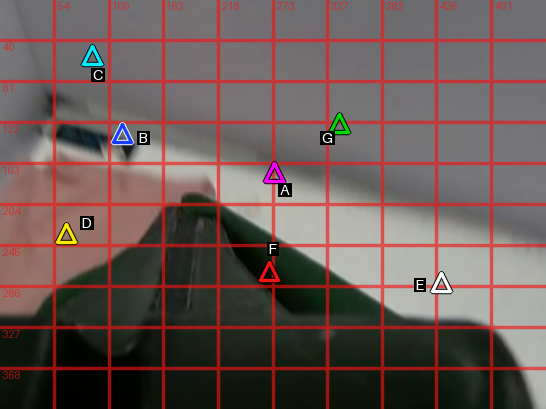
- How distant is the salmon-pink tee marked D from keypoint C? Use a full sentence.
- A straight line from keypoint C to the salmon-pink tee marked D would be 0.224 m long.
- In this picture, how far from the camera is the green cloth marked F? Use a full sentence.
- The image puts the green cloth marked F at a depth of 0.137 m.
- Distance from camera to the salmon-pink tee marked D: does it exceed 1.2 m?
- Nope.
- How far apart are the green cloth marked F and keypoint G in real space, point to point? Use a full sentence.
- The distance from the green cloth marked F to keypoint G is 0.525 m.
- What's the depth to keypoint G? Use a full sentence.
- Keypoint G lies at roughly 0.647 m from the camera.
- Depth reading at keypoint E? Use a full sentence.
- The camera sees keypoint E at a depth of 0.636 m.
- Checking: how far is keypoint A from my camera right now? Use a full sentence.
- Seen from the camera, keypoint A lies at a depth of 0.690 m.
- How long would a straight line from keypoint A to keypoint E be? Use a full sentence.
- Measured in 3D, the distance from keypoint A to keypoint E is 0.212 m.
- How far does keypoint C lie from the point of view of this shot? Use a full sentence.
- Keypoint C appears at a camera distance of 0.673 m.
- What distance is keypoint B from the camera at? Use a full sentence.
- The range from the camera to keypoint B is 0.706 m.
